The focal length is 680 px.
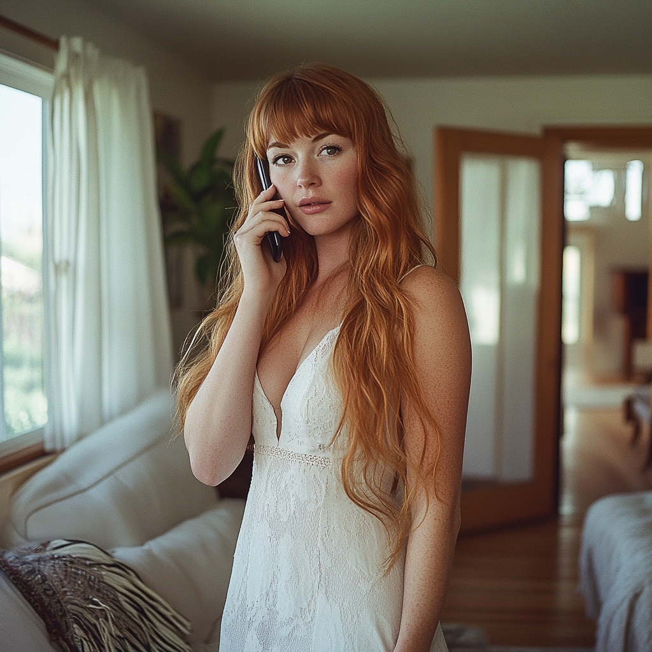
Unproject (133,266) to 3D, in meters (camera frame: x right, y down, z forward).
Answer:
(-0.85, -0.26, 2.98)

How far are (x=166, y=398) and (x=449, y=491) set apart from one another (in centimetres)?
203

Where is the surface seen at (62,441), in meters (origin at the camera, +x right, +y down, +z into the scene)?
(-1.02, 0.45, 2.62)

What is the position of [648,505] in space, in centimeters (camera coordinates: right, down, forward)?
(129, 72, 270)

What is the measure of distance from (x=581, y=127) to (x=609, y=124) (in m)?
0.17

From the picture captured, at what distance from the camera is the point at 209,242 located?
338cm

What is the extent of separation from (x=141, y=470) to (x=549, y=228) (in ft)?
10.1

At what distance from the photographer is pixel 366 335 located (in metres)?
1.08

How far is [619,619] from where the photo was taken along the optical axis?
210 centimetres

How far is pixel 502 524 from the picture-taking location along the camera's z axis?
429cm

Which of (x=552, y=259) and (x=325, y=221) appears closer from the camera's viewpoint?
(x=325, y=221)

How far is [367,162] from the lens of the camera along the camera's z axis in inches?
43.9

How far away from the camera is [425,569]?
3.42ft

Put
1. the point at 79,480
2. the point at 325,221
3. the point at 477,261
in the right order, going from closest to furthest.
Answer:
the point at 325,221 < the point at 79,480 < the point at 477,261

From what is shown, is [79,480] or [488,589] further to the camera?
[488,589]

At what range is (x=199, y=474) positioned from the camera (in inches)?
45.8

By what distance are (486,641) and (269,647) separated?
70.8 inches

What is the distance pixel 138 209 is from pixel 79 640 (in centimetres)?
193

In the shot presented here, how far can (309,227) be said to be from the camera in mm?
1140

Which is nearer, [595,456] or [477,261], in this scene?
[477,261]

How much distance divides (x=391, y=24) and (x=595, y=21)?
37.9 inches

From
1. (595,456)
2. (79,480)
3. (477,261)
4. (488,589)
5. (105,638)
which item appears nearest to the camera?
(105,638)

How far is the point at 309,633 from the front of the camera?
3.55 ft
